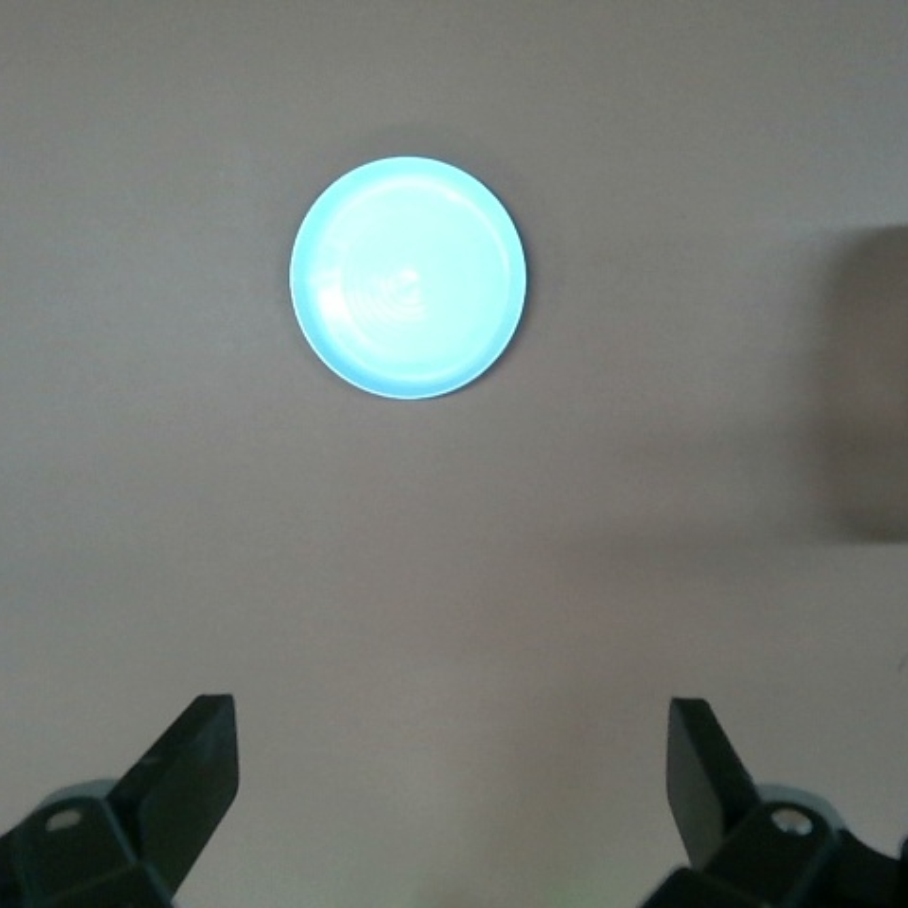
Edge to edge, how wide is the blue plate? Approximately 185 millimetres
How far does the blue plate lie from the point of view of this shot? Approximately 583 millimetres
